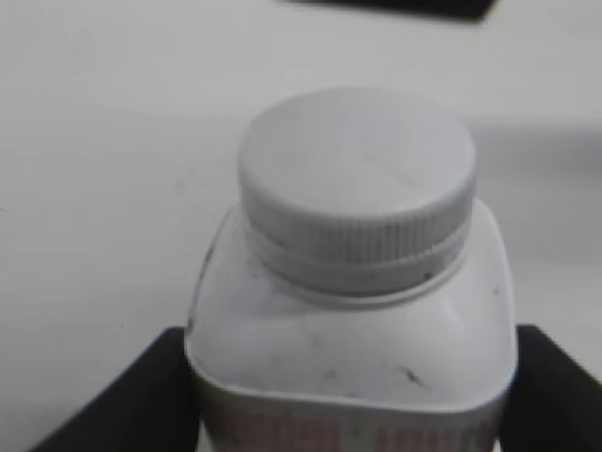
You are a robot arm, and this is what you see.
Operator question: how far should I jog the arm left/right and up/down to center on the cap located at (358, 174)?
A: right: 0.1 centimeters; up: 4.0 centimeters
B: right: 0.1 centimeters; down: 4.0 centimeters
A: right: 0.1 centimeters; up: 4.0 centimeters
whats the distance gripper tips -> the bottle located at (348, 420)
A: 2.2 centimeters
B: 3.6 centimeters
A: 2.2 centimeters
